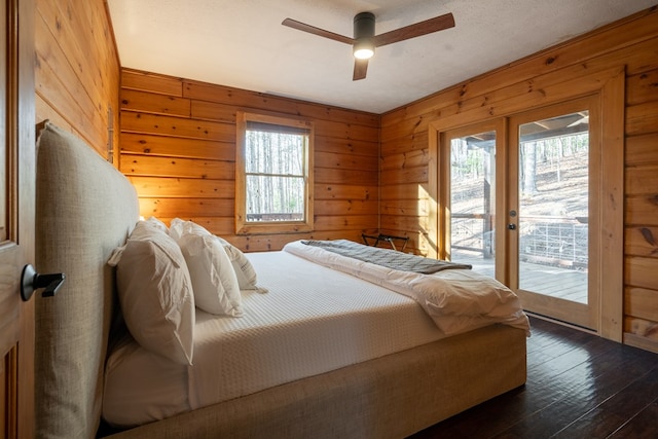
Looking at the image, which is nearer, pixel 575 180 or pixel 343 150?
pixel 575 180

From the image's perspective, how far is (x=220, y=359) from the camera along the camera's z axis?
1.10 m

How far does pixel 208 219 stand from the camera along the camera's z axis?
368 cm

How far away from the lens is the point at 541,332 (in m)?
2.59

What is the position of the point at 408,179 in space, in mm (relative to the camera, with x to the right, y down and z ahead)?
(1088, -547, 4395)

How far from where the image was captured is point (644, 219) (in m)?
2.30

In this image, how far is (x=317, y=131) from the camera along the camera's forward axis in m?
4.32

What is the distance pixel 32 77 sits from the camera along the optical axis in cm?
69

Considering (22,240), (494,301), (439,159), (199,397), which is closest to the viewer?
(22,240)

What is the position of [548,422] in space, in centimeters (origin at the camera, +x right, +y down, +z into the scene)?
(104, 96, 152)

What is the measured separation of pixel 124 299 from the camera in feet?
3.35

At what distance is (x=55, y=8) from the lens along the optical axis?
1.17 meters

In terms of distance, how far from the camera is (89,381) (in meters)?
0.88

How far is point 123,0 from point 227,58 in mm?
948

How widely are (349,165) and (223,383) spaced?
3.78 meters

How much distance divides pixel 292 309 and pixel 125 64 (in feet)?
10.6

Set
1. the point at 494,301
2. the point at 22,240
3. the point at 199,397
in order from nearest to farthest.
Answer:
the point at 22,240, the point at 199,397, the point at 494,301

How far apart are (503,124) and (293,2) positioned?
2.31 metres

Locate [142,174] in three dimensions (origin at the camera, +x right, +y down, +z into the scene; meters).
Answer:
(-1.96, -0.48, 3.38)

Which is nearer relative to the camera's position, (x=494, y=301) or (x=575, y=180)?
(x=494, y=301)

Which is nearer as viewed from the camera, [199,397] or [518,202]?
[199,397]

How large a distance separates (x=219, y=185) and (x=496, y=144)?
305cm

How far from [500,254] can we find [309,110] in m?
2.85
